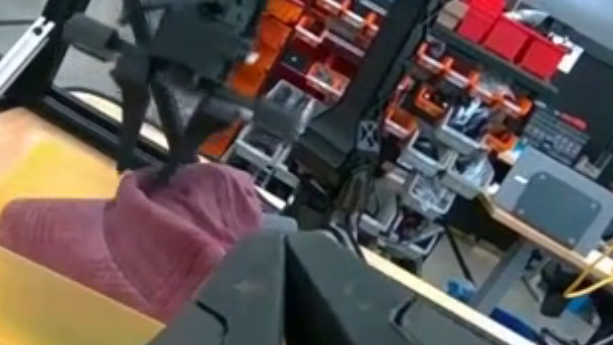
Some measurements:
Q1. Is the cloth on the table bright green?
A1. No, the cloth on the table is a dusty pink or mauve colour.

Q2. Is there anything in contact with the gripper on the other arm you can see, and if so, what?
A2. A piece of fabric

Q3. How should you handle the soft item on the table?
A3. Pinch a fold and lift gently

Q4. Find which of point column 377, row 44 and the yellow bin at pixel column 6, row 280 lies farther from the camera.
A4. Point column 377, row 44.

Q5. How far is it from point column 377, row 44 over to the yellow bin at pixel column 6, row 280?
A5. 45.8 centimeters.

